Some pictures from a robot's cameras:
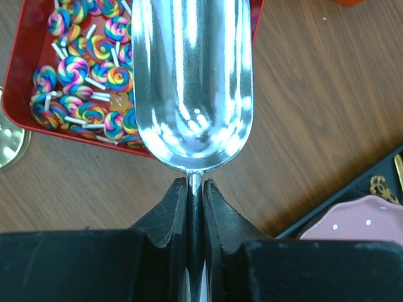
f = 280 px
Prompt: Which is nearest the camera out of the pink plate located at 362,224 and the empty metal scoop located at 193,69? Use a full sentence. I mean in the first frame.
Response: Comparing the pink plate located at 362,224 with the empty metal scoop located at 193,69, the nearer to the camera is the empty metal scoop.

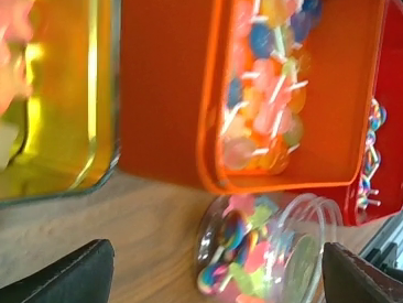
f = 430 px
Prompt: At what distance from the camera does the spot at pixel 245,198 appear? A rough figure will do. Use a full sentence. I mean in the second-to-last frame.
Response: The spot at pixel 245,198 is at a depth of 0.31 meters.

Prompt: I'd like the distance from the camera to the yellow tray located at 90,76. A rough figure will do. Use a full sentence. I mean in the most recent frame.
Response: The estimated depth of the yellow tray located at 90,76 from the camera is 0.14 meters.

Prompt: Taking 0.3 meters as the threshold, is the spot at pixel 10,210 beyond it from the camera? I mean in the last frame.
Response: no

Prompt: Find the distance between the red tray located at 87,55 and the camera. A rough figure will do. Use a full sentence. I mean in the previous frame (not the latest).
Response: The red tray located at 87,55 appears at a camera distance of 0.25 meters.

